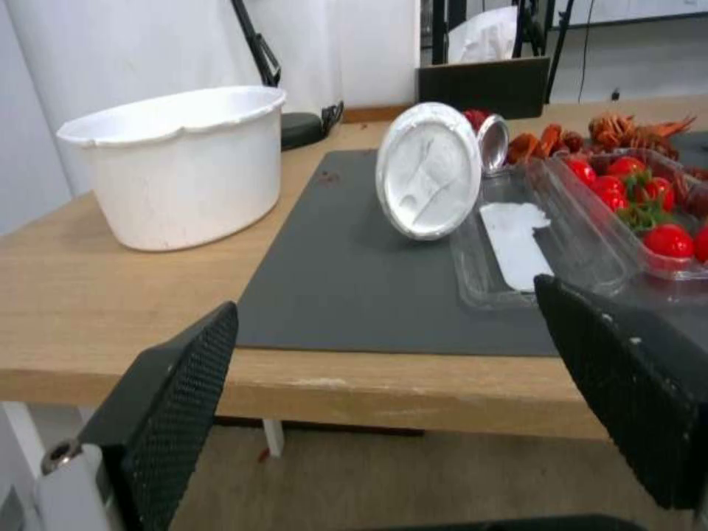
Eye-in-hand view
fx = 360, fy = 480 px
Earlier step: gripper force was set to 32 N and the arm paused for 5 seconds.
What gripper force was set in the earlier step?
The gripper force was set to 32 N.
Give me the range from the camera to the point at (429, 171). (Unit: metres) Leave out the unit.
0.294
Along the viewing direction, how far away is the spot at pixel (537, 124), in metres? Leave out the unit.
0.623
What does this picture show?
A robot gripper's two black fingers face a wooden table that holds a white tub, a dark grey mat and clear plastic containers, one with red tomatoes.
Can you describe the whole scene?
A light wooden table has a large white tub on the left and a dark grey mat to its right. On and around the mat are a round silvery-white object, clear plastic containers, red tomatoes with green stems, and some reddish-orange items that look like crayfish. Two black textured gripper fingers reach in from the lower corners, and the wall behind is white.
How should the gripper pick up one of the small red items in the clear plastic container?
Gently, with a light squeeze
If I'm looking through this camera, how far away is the spot at pixel (438, 339), in metres? Leave out the unit.
0.226
